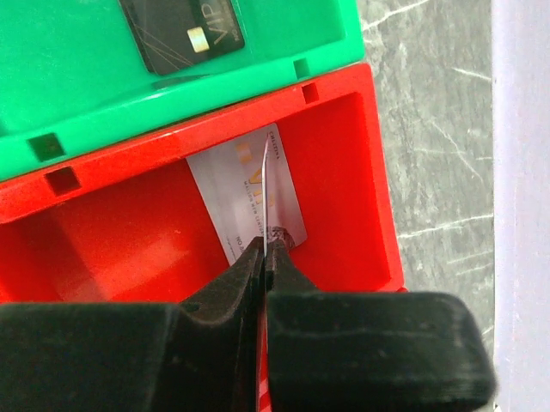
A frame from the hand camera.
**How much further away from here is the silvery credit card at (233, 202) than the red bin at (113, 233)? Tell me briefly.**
I'd say 2.9cm.

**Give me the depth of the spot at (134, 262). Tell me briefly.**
Approximately 18.2cm.

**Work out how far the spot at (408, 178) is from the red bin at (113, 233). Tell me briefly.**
Roughly 23.4cm.

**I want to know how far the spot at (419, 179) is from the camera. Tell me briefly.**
I'd estimate 30.2cm.

